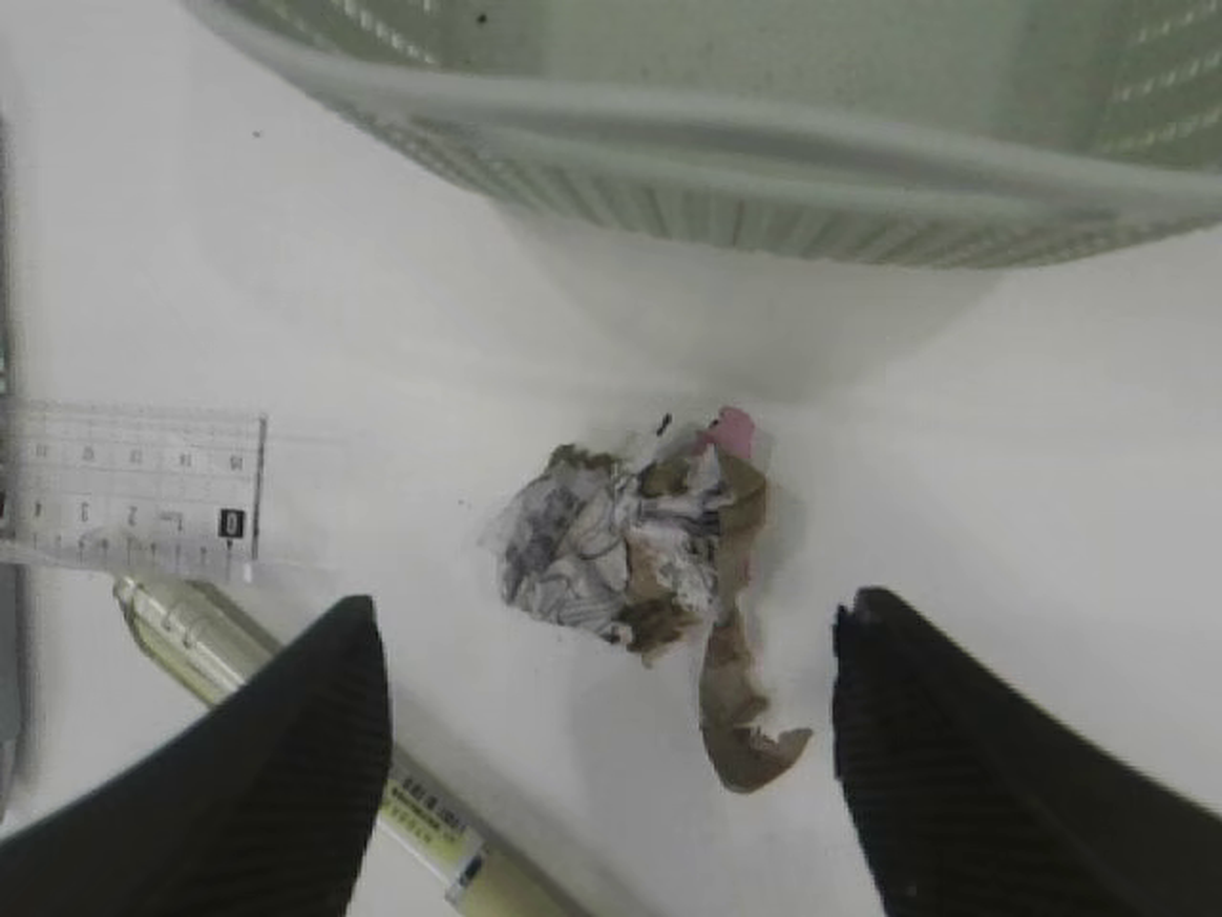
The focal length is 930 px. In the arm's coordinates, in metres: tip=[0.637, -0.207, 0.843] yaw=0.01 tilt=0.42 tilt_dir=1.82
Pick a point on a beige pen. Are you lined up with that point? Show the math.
Beige pen: at (188, 629)
Spot straight below the gripper: (628, 562)
Offset right in the picture ≈ -0.082 m
Offset up in the picture ≈ -0.013 m
Picture right, in the arm's axes = (cos(yaw), sin(yaw)) = (cos(0.01), sin(0.01)) = (1.000, 0.010)
Picture up, in the arm's axes = (-sin(yaw), cos(yaw)) = (-0.010, 1.000)
Move = offset right * picture right + offset up * picture up = -0.082 * (1.000, 0.010) + (-0.013) * (-0.010, 1.000) = (-0.082, -0.014) m
Goal = tip + move = (0.637, -0.207) + (-0.082, -0.014) = (0.555, -0.221) m
Distance to move = sqrt((-0.082)^2 + (-0.014)^2) = 0.083 m
Lined up (within 0.02 m)? 0.083 >= 0.02, so no
